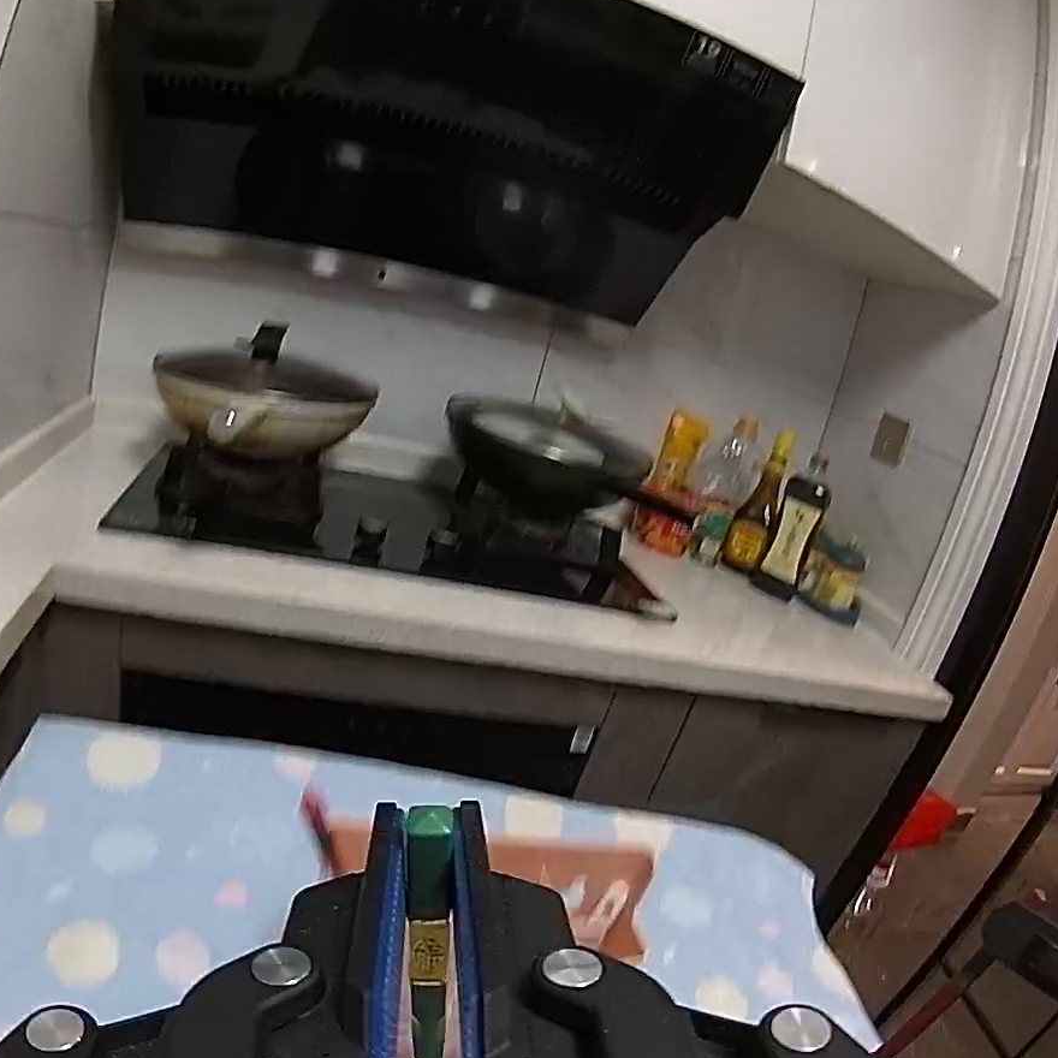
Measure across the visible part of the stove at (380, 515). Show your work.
Real size ≈ 70.9 cm
Edges: (137, 476), (620, 555)
Size in the image = sqrt((620 - 137)^2 + (555 - 476)^2) = 489 px
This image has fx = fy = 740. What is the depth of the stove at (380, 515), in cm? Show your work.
Distance = focal length * real size / size in the image = 740 * 70.9 / 489 = 107.3 cm
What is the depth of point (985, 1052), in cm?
125.0
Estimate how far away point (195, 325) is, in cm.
115.2
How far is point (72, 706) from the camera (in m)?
0.801
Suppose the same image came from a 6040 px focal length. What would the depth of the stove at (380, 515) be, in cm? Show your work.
Distance = focal length * real size / size in the image = 6040 * 70.9 / 489 = 875.7 cm
